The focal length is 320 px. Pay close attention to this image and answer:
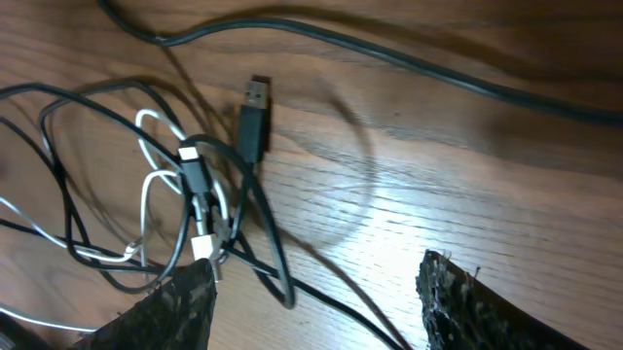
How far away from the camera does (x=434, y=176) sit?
0.131m

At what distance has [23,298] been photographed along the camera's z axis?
45.5 cm

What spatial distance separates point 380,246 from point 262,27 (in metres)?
0.118

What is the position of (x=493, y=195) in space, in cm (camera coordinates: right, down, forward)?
(7.2, 0.9, 12.3)

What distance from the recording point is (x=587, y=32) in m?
0.096

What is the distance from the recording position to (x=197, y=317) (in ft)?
0.279

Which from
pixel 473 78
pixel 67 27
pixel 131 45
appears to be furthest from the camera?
pixel 67 27

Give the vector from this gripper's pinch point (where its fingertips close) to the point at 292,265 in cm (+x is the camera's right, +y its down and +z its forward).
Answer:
(-0.9, 1.9, 9.0)

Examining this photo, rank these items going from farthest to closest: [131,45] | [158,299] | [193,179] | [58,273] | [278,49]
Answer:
[58,273] → [131,45] → [193,179] → [278,49] → [158,299]

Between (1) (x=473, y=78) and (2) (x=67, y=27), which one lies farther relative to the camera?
(2) (x=67, y=27)

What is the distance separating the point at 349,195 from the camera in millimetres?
153

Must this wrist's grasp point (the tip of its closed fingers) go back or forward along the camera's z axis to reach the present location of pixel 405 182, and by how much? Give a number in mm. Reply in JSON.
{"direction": "forward", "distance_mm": 43}

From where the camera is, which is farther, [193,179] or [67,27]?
[67,27]

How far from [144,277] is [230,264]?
0.344ft

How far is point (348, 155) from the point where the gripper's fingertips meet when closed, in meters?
0.070

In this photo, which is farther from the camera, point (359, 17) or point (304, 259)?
point (304, 259)

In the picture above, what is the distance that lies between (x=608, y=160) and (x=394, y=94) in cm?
7.4

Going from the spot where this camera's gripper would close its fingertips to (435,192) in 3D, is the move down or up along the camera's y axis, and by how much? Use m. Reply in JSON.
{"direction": "up", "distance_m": 0.027}

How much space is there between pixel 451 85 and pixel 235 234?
13.6 cm

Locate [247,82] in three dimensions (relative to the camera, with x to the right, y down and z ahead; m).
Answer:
(-0.030, -0.046, 0.158)

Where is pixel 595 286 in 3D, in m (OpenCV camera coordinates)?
(0.107, 0.042, 0.117)

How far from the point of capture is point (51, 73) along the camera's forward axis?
238 mm

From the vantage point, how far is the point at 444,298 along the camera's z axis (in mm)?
78

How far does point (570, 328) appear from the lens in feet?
0.411

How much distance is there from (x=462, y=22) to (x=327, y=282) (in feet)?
0.457

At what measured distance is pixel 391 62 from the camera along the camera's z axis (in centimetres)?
12.5

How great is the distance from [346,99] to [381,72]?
0.019 m
